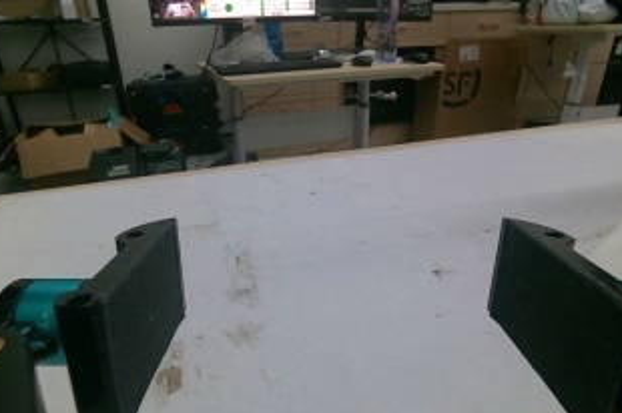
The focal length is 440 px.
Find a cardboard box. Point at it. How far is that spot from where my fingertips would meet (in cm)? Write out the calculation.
Where the fingertips would meet: pixel (336, 269), depth ~ 11.4 cm
Cardboard box: pixel (468, 97), depth ~ 244.9 cm
Ahead = object depth - fingertip depth = 244.9 - 11.4 = 233.5 cm
Right of the fingertips ~ 94.4 cm
Down from the fingertips ~ -81.7 cm
Distance = sqrt(ahead**2 + right**2 + down**2) = sqrt(233.5**2 + 94.4**2 + (-81.7)**2) = 264.8 cm
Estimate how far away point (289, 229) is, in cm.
33.0
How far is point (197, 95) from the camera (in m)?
2.476
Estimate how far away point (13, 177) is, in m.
2.537
